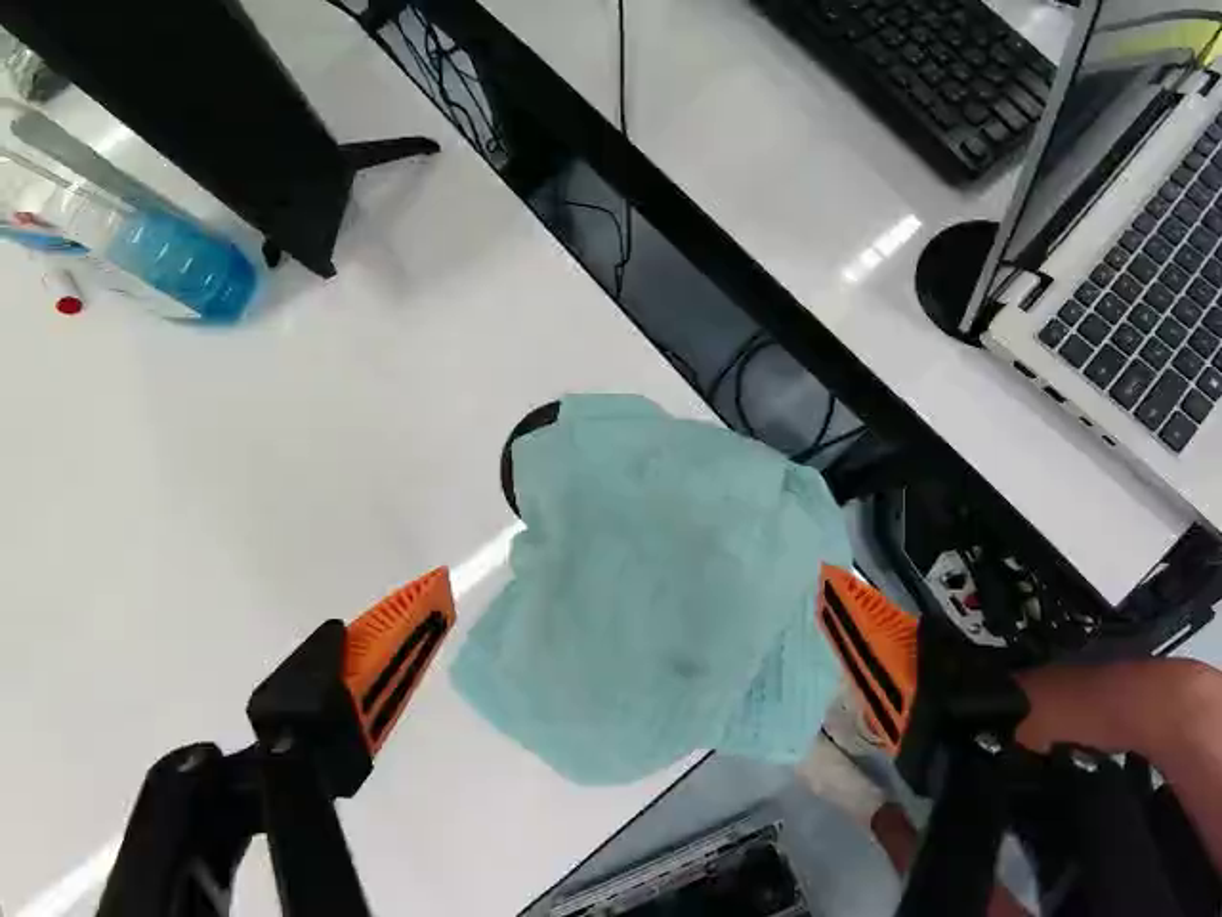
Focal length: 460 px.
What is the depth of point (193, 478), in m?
0.316
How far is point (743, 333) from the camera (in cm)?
108.0
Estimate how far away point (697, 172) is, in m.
0.320
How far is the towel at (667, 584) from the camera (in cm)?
25.7
